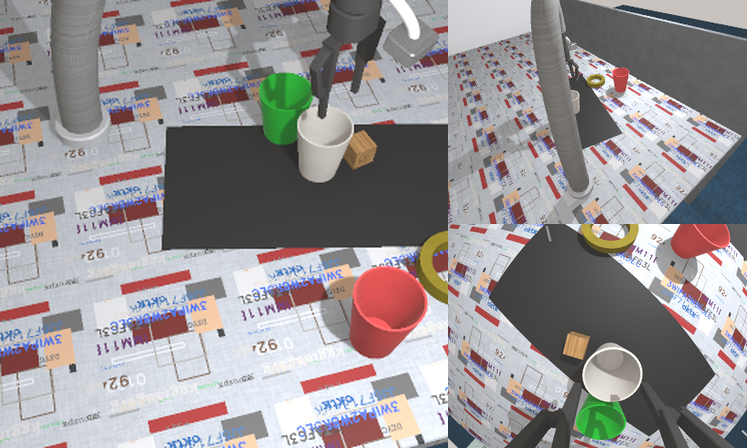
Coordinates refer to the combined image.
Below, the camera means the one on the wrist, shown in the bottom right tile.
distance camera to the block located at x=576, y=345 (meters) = 0.249
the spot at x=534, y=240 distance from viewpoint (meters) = 0.257
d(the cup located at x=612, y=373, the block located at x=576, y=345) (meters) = 0.088
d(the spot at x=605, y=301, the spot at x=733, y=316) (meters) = 0.328
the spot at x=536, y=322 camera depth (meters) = 0.283
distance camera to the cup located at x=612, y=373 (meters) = 0.273
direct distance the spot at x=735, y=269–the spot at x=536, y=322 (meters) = 0.510
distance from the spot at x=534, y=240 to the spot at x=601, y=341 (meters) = 0.265
